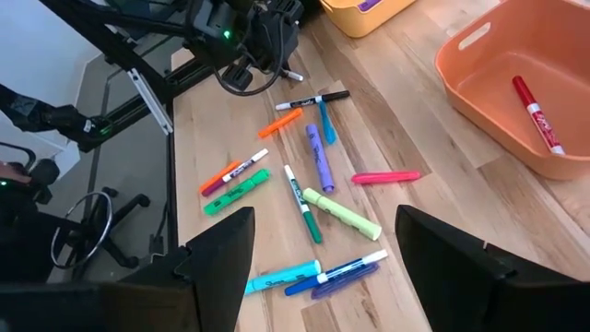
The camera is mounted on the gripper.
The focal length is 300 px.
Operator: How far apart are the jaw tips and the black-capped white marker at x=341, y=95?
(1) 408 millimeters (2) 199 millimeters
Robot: (1)
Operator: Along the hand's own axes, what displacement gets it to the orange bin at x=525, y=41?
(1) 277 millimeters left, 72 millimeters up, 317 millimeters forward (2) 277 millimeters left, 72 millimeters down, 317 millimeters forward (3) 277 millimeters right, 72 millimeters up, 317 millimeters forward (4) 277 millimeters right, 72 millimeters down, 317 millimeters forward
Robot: (3)
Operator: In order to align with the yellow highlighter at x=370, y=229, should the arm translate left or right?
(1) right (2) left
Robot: (1)
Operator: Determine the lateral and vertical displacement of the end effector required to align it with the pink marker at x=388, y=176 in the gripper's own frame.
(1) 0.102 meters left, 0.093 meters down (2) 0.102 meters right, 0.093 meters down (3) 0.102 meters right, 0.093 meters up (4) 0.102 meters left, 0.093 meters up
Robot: (2)
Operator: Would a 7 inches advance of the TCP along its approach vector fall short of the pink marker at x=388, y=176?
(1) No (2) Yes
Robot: (2)
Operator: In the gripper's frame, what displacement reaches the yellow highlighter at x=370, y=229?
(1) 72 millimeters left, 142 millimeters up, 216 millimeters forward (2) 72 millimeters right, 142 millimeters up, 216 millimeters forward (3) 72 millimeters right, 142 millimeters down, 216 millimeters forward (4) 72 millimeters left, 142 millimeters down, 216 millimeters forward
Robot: (3)
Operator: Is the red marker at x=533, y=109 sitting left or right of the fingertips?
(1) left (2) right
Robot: (2)
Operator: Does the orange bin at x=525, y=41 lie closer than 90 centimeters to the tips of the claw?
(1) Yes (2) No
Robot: (1)
